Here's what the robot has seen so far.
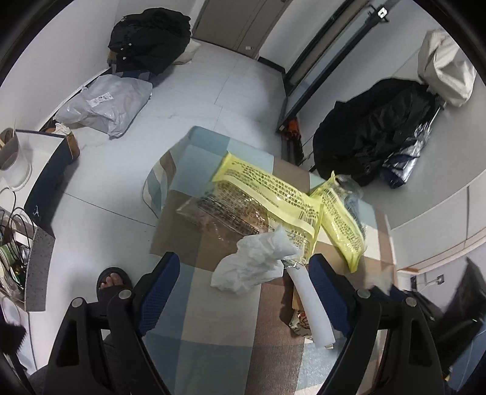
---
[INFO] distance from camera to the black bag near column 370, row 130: 37 cm
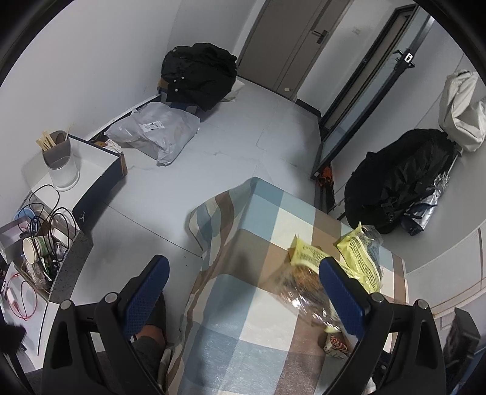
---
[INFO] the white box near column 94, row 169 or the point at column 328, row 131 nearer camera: the white box near column 94, row 169
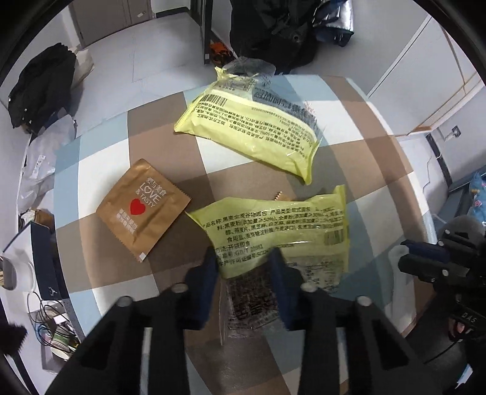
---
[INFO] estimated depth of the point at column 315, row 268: 12 cm
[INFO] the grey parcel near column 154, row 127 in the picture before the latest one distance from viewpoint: 70 cm
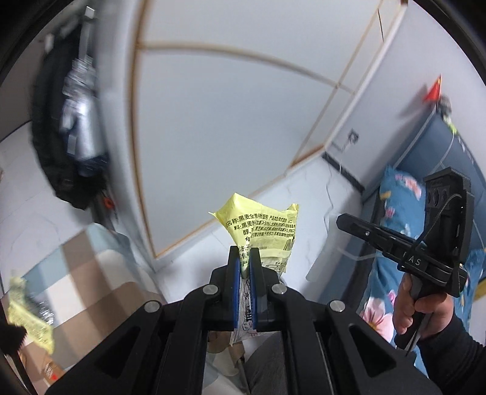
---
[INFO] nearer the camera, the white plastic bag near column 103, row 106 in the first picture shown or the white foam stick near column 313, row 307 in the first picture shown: the white foam stick
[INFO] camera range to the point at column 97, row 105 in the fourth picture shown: 22 cm
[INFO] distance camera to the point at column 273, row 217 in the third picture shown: 12 cm
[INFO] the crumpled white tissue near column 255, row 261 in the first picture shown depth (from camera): 13 cm
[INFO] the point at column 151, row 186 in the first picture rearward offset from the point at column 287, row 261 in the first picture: 24 cm
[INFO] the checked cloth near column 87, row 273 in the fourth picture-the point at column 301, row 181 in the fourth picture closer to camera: the checked cloth near column 87, row 273 in the fourth picture
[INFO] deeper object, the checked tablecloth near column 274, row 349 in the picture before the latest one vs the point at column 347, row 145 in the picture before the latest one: the point at column 347, row 145 in the picture before the latest one
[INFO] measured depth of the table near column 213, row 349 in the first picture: 12 cm
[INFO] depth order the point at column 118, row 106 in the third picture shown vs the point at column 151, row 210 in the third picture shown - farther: the point at column 118, row 106 in the third picture shown
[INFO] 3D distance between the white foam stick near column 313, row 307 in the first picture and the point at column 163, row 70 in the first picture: 103 cm
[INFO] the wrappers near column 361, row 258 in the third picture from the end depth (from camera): 26 cm
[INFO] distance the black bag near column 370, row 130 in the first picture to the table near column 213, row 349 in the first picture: 53 cm
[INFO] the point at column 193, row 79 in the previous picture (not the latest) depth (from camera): 72 cm
